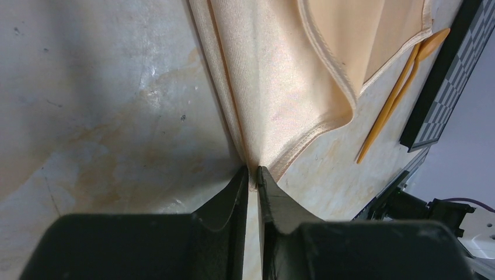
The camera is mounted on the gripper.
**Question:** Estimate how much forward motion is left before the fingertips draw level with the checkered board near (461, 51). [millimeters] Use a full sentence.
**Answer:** The along-axis distance from the fingertips to the checkered board near (461, 51) works out to 262 mm.

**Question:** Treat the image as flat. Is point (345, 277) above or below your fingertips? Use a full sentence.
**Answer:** Point (345, 277) appears below the fingertips in the image.

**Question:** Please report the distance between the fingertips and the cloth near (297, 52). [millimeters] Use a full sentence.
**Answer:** Right now, the cloth near (297, 52) is 73 mm from the gripper tips.

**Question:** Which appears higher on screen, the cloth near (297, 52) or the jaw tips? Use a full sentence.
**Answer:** The cloth near (297, 52) is higher in the picture.

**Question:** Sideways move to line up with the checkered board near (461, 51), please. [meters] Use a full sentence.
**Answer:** Relative to the jaws, the side-to-side position of the checkered board near (461, 51) is 0.313 m to the right.

